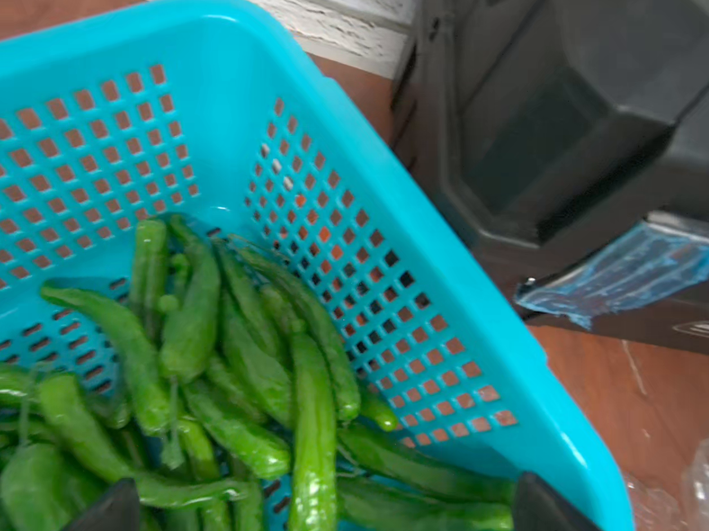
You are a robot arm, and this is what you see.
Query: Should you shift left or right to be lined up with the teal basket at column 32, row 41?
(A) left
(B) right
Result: (A)
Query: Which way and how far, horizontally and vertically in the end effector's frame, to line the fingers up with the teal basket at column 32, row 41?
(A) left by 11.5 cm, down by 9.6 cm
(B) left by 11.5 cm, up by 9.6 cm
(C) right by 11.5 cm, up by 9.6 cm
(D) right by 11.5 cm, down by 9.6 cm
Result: (B)
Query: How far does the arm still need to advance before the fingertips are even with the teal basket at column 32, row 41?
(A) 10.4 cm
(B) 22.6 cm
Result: (A)
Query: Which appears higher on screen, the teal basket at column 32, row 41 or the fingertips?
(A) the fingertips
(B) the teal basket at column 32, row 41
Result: (B)
